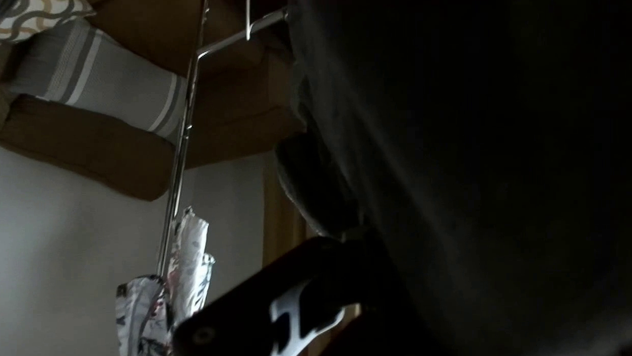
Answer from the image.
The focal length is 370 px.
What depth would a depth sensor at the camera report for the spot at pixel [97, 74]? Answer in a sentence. The range from the camera to the spot at pixel [97, 74] is 4.4 ft.
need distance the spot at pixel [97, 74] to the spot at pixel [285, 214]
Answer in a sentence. The straight-line distance between the spot at pixel [97, 74] and the spot at pixel [285, 214] is 2.9 ft.
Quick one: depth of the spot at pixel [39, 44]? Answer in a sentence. Looking through the camera, the spot at pixel [39, 44] is about 4.1 ft away.
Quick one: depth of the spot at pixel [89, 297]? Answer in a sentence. The spot at pixel [89, 297] lies at roughly 4.7 ft from the camera.
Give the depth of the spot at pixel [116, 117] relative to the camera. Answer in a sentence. Measured from the camera, the spot at pixel [116, 117] is 4.7 ft away.
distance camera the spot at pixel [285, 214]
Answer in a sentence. The camera depth at the spot at pixel [285, 214] is 5.3 ft.
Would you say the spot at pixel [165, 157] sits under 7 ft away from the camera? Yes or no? Yes
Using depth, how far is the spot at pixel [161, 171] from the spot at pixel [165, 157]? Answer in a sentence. distance from the spot at pixel [161, 171] to the spot at pixel [165, 157] is roughly 0.2 ft
